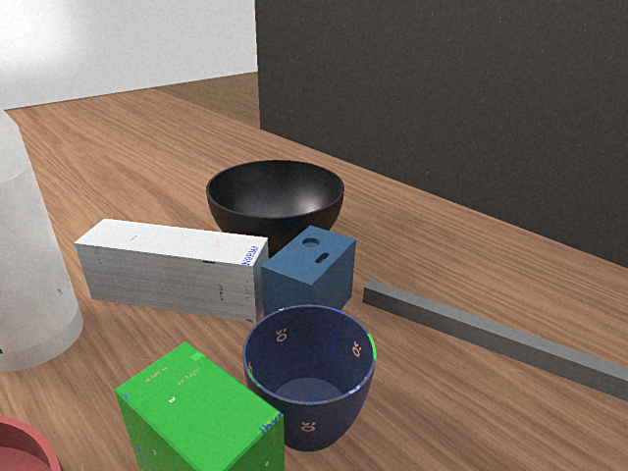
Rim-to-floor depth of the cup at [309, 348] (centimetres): 4.7 cm
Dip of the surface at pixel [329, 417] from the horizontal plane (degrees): 85°
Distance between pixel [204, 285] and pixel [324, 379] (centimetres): 10.1 cm
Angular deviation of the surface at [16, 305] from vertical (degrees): 0°
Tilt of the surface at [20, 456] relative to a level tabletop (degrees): 1°
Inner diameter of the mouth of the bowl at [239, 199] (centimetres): 11.0 cm
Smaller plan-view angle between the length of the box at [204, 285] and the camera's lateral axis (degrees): 11°
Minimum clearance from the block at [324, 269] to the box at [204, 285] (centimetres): 0.6 cm
